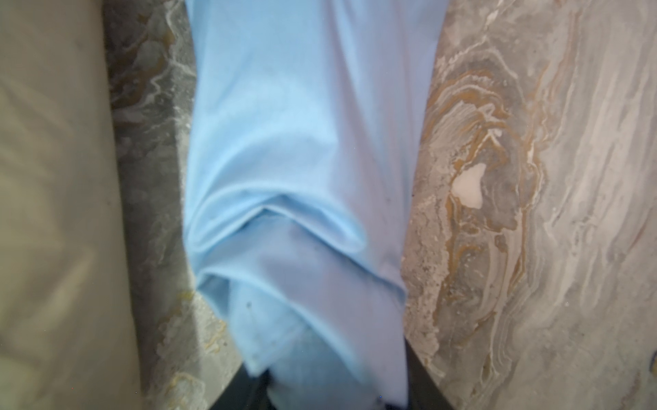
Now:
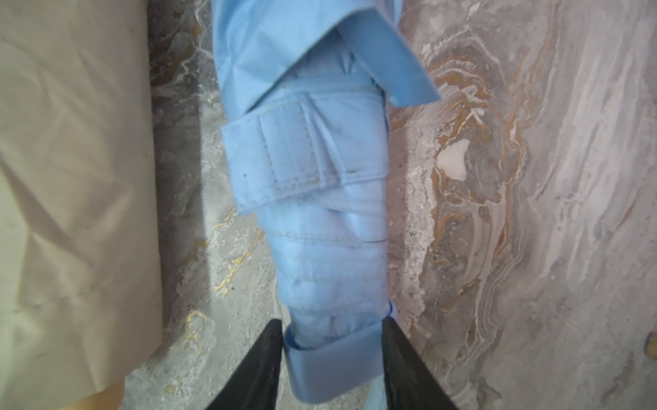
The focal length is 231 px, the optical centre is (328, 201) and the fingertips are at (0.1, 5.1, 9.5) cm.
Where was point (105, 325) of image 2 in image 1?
out of view
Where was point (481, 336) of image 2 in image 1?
[496, 370]
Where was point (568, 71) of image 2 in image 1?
[587, 87]
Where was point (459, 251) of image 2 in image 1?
[474, 284]
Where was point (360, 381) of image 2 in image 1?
out of view
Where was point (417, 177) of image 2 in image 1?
[431, 206]
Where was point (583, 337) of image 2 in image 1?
[594, 361]
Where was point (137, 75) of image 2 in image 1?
[91, 102]
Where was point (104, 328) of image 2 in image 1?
out of view
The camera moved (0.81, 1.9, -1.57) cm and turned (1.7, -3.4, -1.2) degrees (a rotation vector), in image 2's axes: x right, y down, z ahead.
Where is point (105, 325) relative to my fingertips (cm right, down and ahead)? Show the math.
In image 1: out of view, so can't triangulate
Estimated depth ≈ 7.9 cm
Right of the camera ≈ -7.6 cm
Down from the camera ≈ 4.0 cm
From the fingertips = (right, down, depth) - fingertips = (-7.6, 4.0, 7.9) - (0.1, 5.1, 9.5) = (-7.7, -1.1, -1.6) cm
Is that point where the fingertips would close? no
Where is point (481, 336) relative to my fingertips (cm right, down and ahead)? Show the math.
In image 1: (496, 370)
Lens distortion: small
With the camera's turn undone = (496, 370) rotated by (-1.7, 3.4, 1.2) degrees = (518, 393)
Shift in y = 393 - 336 = 57 px
Pixels from centre = 393 - 201 = 192 px
Depth = (focal length × move down - pixels from centre × move ahead) / shift = (231 × 1.9 - 192 × (-1.57)) / 57 = (438.9 - (-301.44)) / 57 = 740.34 / 57 = 13.0 cm
Right of the camera ≈ 8.7 cm
Down from the camera ≈ 7.1 cm
From the fingertips = (right, down, depth) - fingertips = (8.7, 7.1, 13.0) - (0.1, 5.1, 9.5) = (8.6, 2.0, 3.5) cm
Is that point where the fingertips would close? no
